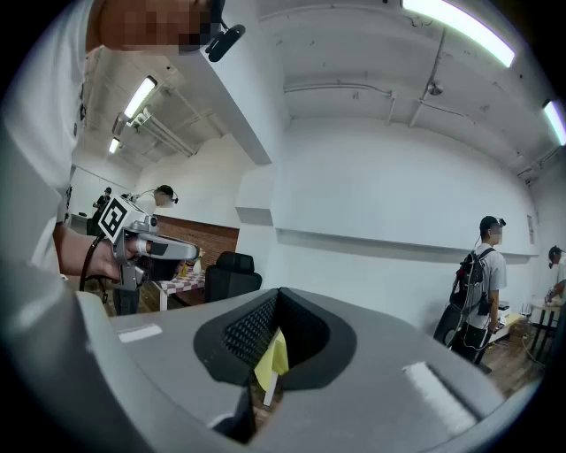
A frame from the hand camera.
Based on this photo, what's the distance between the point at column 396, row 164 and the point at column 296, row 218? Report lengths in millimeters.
The distance is about 1251 mm.

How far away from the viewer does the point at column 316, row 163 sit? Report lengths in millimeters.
1371 mm from the camera.

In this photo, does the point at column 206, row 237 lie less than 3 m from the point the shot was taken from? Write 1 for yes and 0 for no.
1

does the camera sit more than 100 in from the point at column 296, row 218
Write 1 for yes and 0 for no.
0

